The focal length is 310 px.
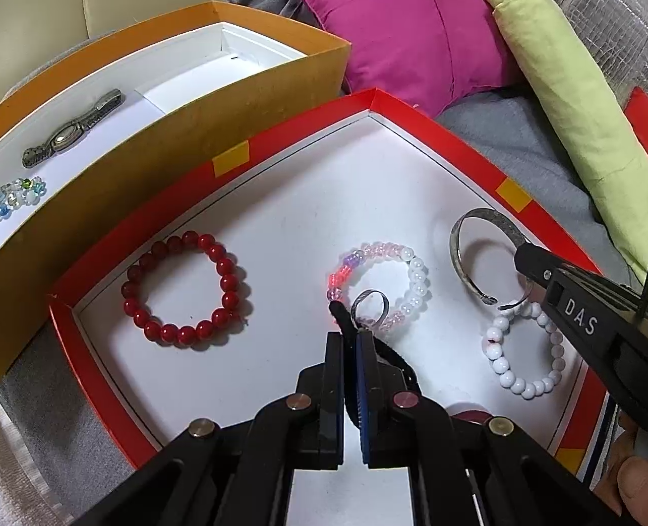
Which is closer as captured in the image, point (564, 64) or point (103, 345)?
point (103, 345)

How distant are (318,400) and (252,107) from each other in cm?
16.6

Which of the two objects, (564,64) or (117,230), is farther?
(564,64)

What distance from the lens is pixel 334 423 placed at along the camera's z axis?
0.245ft

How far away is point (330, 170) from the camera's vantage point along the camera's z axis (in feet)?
0.65

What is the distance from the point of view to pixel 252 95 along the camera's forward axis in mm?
163

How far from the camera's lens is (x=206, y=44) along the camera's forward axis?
23.6 cm

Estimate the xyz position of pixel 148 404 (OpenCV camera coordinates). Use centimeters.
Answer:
(-8.3, 6.6, 11.8)

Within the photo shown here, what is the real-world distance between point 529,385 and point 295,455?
14.7 centimetres

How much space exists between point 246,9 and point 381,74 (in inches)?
6.20

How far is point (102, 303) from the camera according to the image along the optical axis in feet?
0.44

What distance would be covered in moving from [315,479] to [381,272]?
11.2 centimetres

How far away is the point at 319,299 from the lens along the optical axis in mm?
155

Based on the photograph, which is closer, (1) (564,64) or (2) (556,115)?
(1) (564,64)

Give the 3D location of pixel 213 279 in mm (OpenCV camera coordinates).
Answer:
(-56, 8, 150)

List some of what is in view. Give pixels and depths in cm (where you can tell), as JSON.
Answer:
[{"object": "orange box", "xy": [153, 157], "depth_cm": 13.6}, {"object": "red tray", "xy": [293, 137], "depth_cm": 19.2}, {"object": "small silver ring", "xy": [370, 307]}]

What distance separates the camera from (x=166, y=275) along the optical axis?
14.7cm

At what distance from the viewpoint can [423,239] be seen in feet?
0.60
